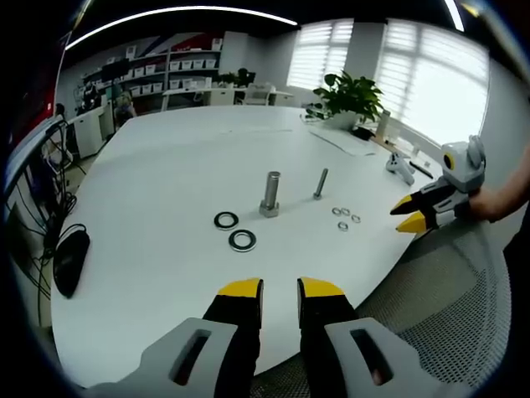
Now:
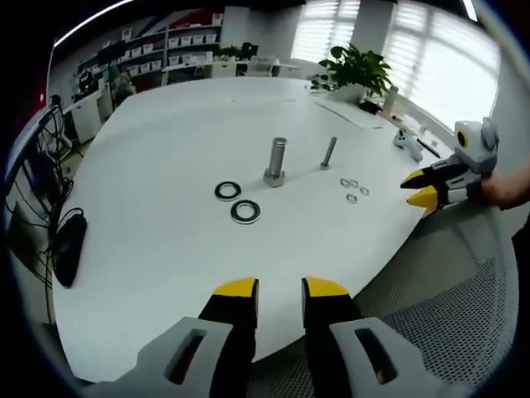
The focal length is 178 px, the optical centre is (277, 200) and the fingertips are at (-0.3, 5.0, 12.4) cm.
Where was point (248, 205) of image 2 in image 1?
[245, 235]
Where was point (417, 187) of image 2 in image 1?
[406, 212]
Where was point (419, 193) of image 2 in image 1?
[407, 220]
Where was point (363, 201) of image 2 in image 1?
[354, 228]
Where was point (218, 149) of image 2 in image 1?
[217, 180]
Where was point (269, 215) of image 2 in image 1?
[264, 244]
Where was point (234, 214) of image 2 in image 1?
[232, 243]
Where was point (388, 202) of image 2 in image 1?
[379, 228]
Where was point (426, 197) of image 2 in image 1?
[415, 223]
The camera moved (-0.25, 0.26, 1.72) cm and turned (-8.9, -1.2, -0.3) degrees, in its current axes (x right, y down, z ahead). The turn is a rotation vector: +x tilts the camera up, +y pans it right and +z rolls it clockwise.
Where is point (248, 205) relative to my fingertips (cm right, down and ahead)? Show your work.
Match in image 1: (245, 235)
Lens distortion: small
Corrected for the turn = (245, 235) rotated by (8.9, 1.2, 0.3) degrees = (249, 207)
Parallax in y = 207 - 205 = 2 px, too small to triangulate
Depth ≈ 22.4 cm
Right of the camera = (x - centre x) · depth / focal length = (248 - 277) · 22.4 / 178 = -3.6 cm
Down from the camera = (y - centre y) · depth / focal length = (205 - 200) · 22.4 / 178 = 0.6 cm
Offset = (right, down, depth) - fingertips = (-3.6, 0.6, 22.4) - (-0.3, 5.0, 12.4) = (-3.3, -4.4, 10.0) cm
Would the fingertips close on that exact spot? no
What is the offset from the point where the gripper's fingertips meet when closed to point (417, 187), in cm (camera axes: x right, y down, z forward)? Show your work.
Match in image 1: (406, 212)
Lens distortion: too large to triangulate
Depth ≈ 22.9 cm
Right of the camera ≈ 23.3 cm
Down from the camera ≈ -2.3 cm
Offset = (right, down, depth) - fingertips = (23.3, -2.3, 22.9) - (-0.3, 5.0, 12.4) = (23.6, -7.3, 10.5) cm
Would the fingertips close on that exact spot? no
